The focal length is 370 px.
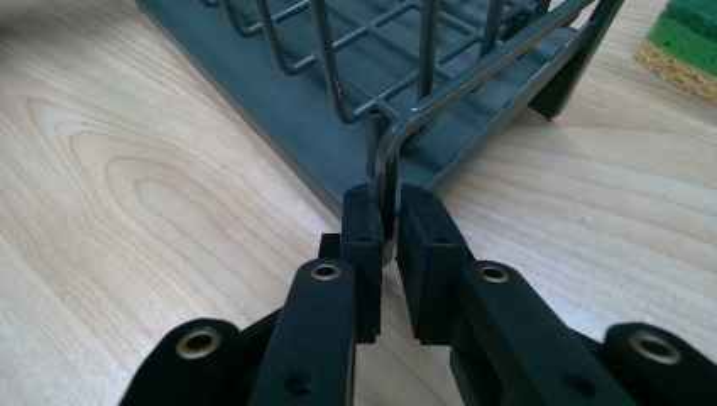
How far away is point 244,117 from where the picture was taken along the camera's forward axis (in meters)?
0.152

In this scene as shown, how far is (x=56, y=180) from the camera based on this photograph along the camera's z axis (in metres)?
0.155

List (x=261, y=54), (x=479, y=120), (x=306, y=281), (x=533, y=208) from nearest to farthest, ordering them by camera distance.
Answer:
(x=306, y=281), (x=479, y=120), (x=533, y=208), (x=261, y=54)

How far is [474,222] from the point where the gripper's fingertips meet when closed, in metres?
0.034

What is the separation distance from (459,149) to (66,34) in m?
0.245

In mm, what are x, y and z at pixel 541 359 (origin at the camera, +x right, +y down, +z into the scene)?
(26, 22, 51)

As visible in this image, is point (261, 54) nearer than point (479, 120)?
No

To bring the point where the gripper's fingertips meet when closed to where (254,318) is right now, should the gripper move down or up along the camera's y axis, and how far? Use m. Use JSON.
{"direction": "down", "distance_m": 0.028}

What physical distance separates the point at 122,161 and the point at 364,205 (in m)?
0.125

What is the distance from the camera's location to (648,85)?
0.151 meters

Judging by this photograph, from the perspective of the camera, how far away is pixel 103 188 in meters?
0.150

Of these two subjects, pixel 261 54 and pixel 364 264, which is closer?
pixel 364 264

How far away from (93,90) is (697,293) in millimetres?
260

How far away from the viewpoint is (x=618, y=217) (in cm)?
12.2

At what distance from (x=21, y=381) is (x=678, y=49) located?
0.850 feet

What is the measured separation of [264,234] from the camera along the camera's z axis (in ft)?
0.432

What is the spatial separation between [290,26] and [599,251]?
158mm

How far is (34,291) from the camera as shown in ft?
0.422

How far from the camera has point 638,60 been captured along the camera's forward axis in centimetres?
15.9

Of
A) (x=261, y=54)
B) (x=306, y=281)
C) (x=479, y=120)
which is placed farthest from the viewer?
(x=261, y=54)

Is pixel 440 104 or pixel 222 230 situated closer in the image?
pixel 440 104

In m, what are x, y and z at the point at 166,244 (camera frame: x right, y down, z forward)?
(-0.070, 0.015, 0.133)

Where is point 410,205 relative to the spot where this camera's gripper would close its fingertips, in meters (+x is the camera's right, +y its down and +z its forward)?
(0.003, -0.008, -0.026)

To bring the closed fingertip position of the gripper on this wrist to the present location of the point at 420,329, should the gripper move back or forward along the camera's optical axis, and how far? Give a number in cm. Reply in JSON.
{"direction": "back", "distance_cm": 3.2}

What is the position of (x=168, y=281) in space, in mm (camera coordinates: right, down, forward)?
(-65, 27, 126)

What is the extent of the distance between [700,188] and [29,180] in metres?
0.261

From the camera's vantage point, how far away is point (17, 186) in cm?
15.5
